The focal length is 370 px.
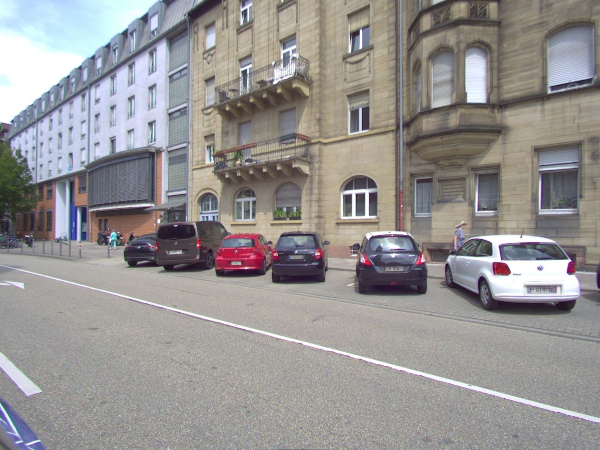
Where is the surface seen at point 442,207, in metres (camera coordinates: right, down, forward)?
(5.33, -0.63, 13.98)

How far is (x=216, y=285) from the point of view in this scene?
37.3 ft

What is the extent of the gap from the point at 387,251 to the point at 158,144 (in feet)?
78.9

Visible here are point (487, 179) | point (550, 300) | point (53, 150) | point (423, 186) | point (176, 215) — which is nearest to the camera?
point (550, 300)

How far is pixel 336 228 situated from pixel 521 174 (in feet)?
25.0

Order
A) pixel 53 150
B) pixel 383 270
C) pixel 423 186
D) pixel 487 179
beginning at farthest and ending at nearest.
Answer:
pixel 53 150, pixel 423 186, pixel 487 179, pixel 383 270

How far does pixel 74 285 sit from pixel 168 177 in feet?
58.9

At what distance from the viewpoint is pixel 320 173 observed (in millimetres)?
17481

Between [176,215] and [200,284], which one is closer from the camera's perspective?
[200,284]

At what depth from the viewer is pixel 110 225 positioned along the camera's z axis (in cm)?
3358

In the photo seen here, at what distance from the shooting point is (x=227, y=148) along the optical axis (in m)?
20.1

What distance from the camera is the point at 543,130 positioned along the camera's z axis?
11.9 metres

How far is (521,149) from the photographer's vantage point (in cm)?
1230

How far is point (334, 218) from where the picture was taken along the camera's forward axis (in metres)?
17.3

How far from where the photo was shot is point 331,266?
1452 cm

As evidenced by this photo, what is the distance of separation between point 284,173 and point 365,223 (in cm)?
475

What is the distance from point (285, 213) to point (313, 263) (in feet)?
27.7

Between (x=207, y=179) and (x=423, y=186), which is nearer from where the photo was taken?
(x=423, y=186)

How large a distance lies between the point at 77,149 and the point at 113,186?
41.9 feet

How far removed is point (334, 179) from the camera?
1727 centimetres

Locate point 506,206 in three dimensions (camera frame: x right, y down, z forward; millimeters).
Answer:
(6938, -618, 12603)

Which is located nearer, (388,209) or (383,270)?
(383,270)

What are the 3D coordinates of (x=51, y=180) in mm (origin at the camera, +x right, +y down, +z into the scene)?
(-30114, -5273, 45254)
